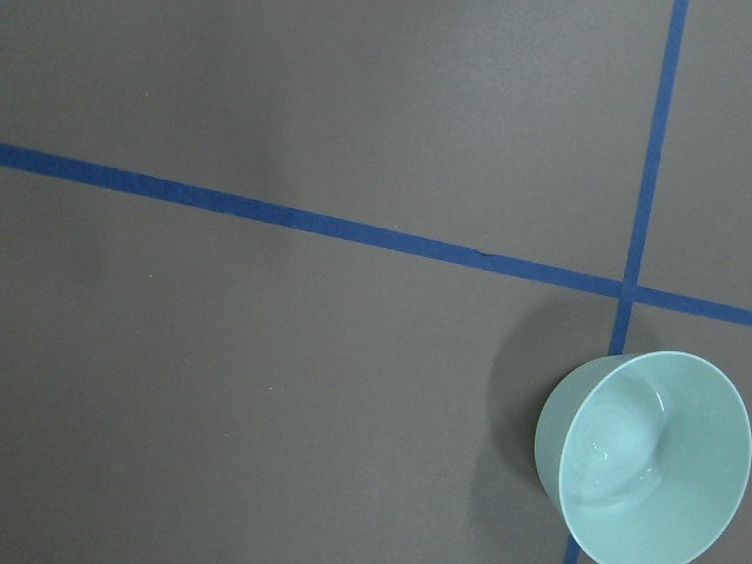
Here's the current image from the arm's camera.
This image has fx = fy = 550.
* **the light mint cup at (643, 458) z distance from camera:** 0.33 m.
